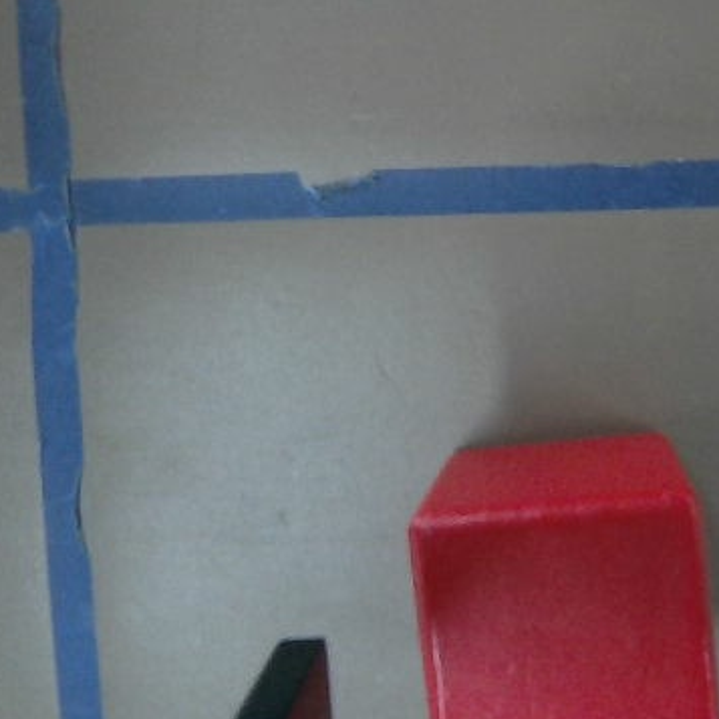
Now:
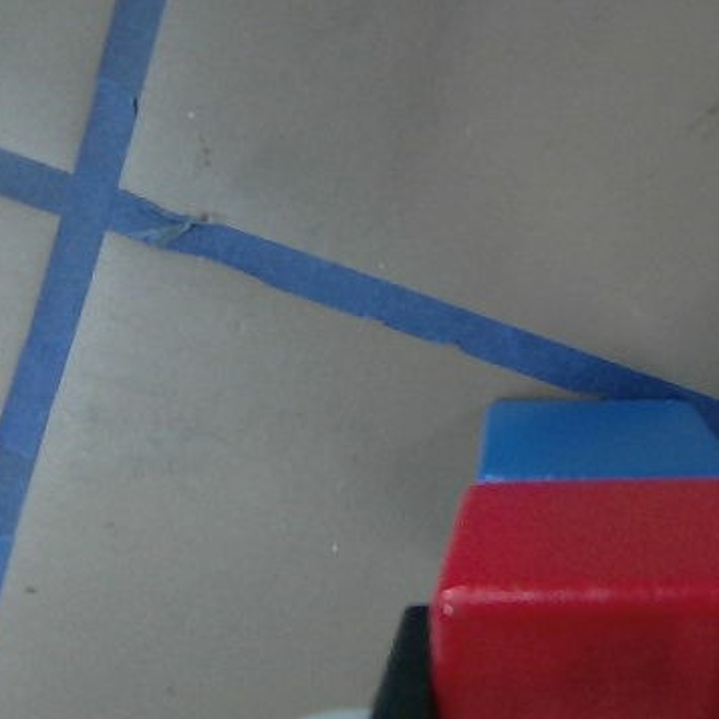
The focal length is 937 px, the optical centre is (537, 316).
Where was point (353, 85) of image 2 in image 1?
out of view
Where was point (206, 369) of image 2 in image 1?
out of view
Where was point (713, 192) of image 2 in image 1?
out of view
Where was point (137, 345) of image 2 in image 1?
out of view
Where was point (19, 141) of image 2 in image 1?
out of view
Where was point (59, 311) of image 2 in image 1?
out of view
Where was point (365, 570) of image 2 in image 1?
out of view
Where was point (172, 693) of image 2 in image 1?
out of view
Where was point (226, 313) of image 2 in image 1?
out of view
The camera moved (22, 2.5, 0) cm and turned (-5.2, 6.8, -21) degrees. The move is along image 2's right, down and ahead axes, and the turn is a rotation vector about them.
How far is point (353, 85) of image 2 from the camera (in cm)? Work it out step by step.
Same point in image 1: out of view, so can't triangulate
Depth ≈ 20.4 cm
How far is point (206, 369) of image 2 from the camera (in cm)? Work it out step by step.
Same point in image 1: out of view, so can't triangulate
Depth ≈ 21.5 cm
